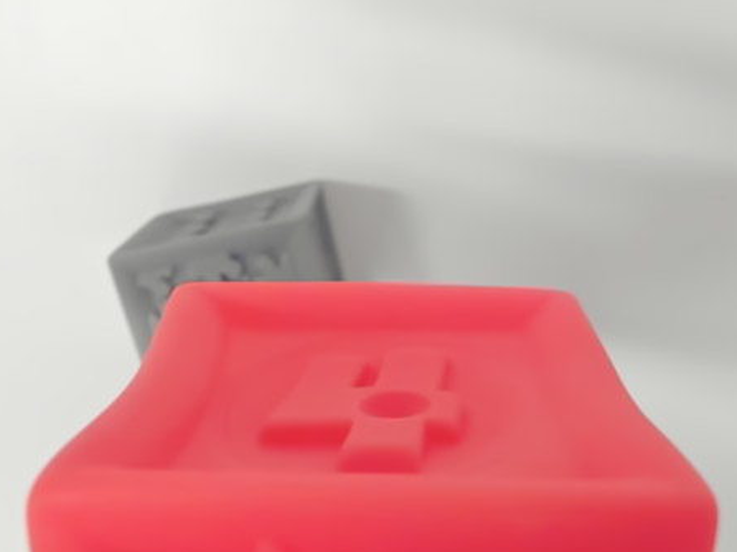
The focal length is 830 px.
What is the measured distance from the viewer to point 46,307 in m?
0.28

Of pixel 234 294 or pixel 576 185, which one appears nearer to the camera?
pixel 234 294

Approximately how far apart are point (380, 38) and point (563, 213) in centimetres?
8.0

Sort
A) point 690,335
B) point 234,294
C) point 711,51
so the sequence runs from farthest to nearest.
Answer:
point 690,335 → point 711,51 → point 234,294

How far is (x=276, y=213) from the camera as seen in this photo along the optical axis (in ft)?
0.82

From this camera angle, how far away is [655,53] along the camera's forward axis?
10.07 inches

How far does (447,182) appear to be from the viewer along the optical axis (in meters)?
0.27

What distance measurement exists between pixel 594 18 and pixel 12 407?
0.23m

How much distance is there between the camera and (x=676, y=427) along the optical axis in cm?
28.9

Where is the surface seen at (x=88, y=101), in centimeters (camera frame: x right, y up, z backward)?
(-8.7, 5.4, -26.3)

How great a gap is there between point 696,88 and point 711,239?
4.9cm

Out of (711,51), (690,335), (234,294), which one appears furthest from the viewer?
(690,335)

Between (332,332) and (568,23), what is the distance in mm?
184

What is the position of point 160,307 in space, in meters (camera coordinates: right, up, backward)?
(-0.056, -0.008, -0.226)

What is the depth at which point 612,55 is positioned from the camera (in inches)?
10.09

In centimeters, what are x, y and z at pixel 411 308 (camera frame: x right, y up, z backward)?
(0.5, -0.4, -10.5)

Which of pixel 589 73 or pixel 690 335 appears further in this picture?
pixel 690 335

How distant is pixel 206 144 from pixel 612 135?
0.13 metres

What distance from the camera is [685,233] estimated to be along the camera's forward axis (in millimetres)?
271

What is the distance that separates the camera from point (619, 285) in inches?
10.86

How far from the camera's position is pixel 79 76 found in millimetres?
261

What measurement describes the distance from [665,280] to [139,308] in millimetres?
167

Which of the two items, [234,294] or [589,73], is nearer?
[234,294]
